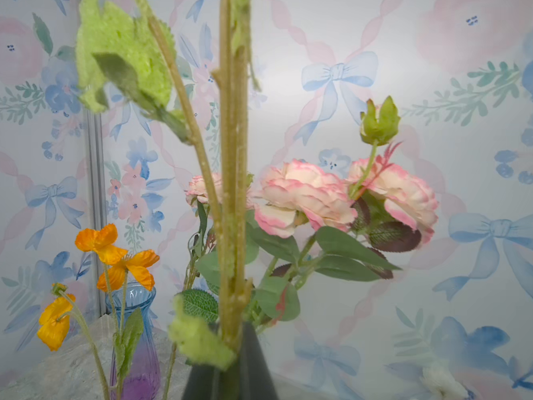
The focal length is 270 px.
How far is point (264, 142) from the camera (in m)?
0.630
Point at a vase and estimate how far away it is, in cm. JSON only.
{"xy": [143, 378], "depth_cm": 58.8}
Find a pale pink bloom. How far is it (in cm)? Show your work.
Position in the image: (298, 187)
Endpoints: (267, 201), (347, 192)
Apparent size = √((347 - 267)² + (201 - 192)²) = 81 px
Actual size ≈ 5.4 cm
Depth = focal length × actual size / apparent size = 270 × 5.4 / 81 = 18.0 cm
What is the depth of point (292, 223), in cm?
18.2
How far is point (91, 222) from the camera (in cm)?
85.3
